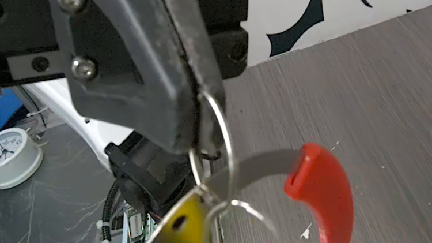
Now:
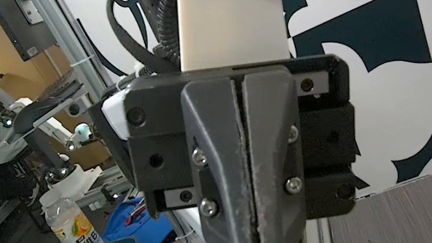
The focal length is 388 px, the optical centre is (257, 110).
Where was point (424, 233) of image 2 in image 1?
[292, 102]
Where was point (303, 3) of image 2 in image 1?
out of view
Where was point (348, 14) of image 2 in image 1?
out of view
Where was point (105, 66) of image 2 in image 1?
out of view
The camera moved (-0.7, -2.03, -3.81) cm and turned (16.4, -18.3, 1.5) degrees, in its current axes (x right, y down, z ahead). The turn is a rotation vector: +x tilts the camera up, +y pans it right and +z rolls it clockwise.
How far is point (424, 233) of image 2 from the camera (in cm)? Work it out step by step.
Match in image 1: (292, 102)
Lens distortion: small, but non-square pixels can throw off triangulation
Depth by eye ~ 57.3 cm
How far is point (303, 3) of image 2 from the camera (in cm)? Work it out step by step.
Match in image 1: out of view, so can't triangulate
Depth by eye ~ 63.8 cm
